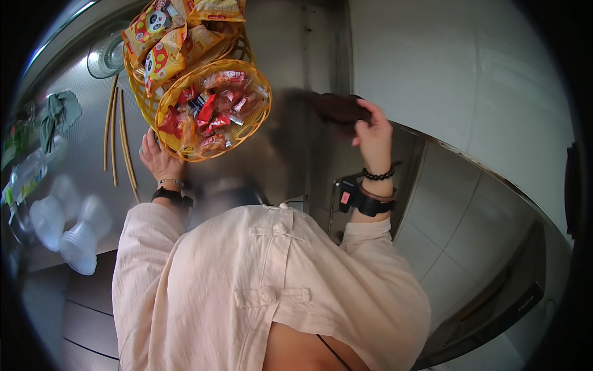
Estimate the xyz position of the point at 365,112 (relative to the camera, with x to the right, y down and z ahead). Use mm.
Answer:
(129, -138, 291)

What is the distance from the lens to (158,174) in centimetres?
34.2

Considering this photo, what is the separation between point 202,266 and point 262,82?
27.3 cm

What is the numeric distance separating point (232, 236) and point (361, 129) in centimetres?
25.5

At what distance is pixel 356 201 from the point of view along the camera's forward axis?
1.127 feet

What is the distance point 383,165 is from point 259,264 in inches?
9.35

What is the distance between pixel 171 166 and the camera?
1.127ft

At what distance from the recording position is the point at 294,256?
0.201 m

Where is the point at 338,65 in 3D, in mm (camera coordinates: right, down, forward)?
(127, -338, 410)

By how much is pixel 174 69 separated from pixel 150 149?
0.640ft

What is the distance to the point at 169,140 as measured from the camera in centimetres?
25.1

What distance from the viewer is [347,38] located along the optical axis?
0.337 metres

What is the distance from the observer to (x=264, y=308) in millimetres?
158

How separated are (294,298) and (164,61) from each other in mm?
330

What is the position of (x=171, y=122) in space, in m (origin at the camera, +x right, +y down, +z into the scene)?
(-0.181, -0.106, 0.232)

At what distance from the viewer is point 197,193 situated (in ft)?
1.738

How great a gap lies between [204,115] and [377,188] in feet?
0.982

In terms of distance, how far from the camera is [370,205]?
321 millimetres
